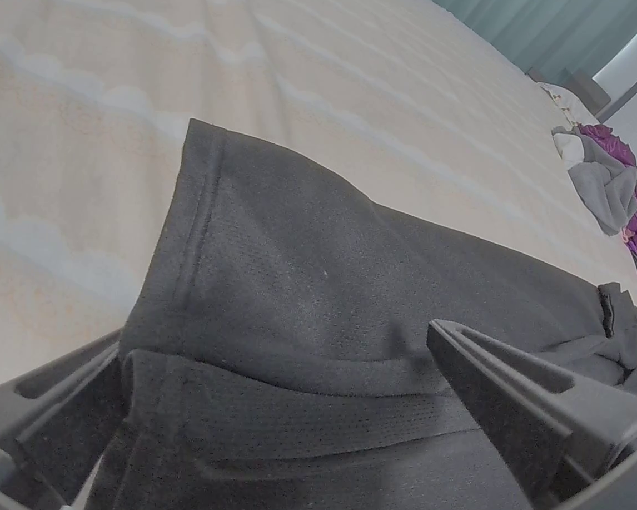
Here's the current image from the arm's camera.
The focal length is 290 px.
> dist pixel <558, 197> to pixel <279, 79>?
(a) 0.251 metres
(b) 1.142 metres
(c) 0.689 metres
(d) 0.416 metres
d
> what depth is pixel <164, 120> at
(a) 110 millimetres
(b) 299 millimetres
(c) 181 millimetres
a
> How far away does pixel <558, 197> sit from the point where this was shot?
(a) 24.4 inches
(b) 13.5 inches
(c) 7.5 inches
b
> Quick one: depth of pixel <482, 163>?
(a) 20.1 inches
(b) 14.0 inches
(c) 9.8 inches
c
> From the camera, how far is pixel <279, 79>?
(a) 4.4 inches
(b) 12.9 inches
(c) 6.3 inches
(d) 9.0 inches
c
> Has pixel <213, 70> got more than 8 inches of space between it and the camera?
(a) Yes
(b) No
b
